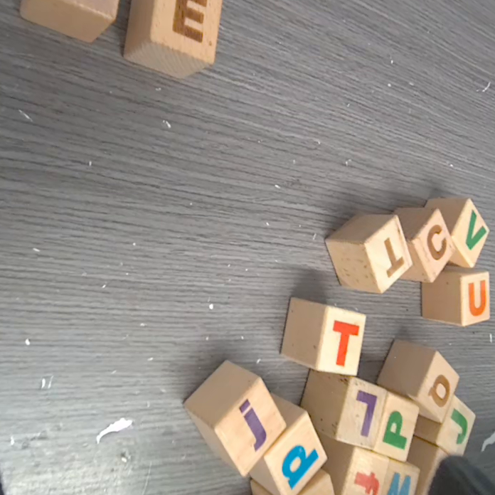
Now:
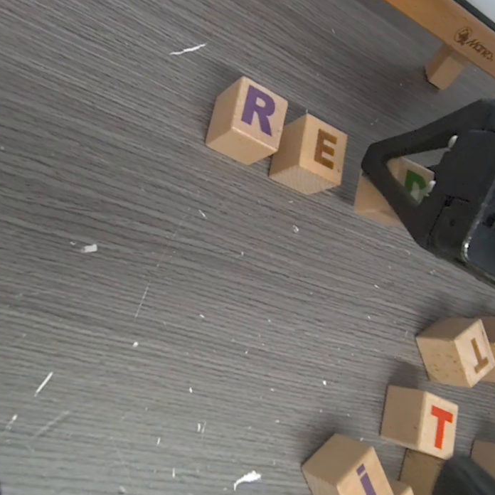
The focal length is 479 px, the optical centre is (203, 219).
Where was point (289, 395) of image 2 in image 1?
[164, 327]
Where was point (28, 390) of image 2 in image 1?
out of view
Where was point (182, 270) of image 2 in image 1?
[0, 194]
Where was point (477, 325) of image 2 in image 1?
[392, 223]
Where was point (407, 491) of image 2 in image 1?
[302, 417]
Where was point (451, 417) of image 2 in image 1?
[358, 329]
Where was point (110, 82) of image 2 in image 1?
out of view
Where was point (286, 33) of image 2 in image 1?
out of view
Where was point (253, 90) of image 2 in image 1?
out of view
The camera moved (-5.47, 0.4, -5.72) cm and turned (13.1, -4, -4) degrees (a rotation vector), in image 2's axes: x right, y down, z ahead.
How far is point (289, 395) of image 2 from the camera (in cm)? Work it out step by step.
In image 1: (164, 327)
Lens distortion: small, but non-square pixels can throw off triangulation
Estimated depth ~ 26.1 cm
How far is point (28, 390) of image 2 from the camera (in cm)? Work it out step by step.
In image 1: out of view, so can't triangulate
Estimated depth ~ 20.1 cm
